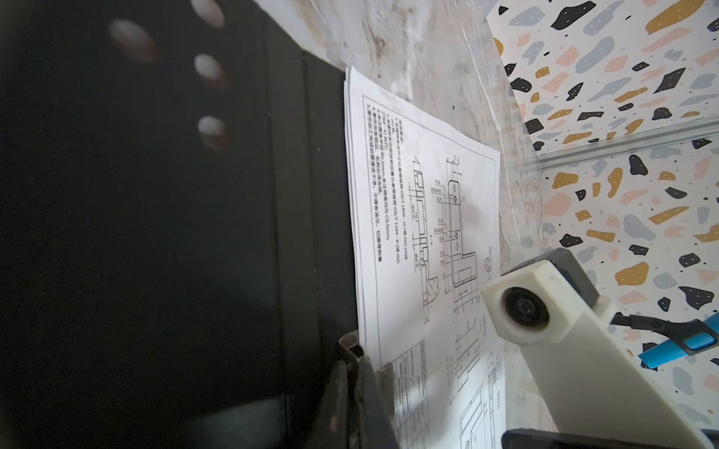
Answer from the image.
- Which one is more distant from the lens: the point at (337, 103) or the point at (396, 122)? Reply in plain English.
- Between the point at (337, 103) and the point at (396, 122), the object deeper in the scene is the point at (396, 122).
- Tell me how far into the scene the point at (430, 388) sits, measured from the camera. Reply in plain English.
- The distance from the camera to the point at (430, 388) is 14.7 cm.
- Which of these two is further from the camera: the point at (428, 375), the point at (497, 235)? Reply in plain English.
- Checking the point at (428, 375) against the point at (497, 235), the farther from the camera turns out to be the point at (497, 235).
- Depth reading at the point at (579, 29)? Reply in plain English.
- Seen from the camera, the point at (579, 29) lies at a depth of 34.6 cm.
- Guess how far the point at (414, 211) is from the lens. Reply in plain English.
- The distance between the lens and the point at (414, 211) is 14.0 cm.
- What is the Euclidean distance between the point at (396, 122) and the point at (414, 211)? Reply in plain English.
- Measured point to point, the point at (396, 122) and the point at (414, 211) are 4.6 cm apart.
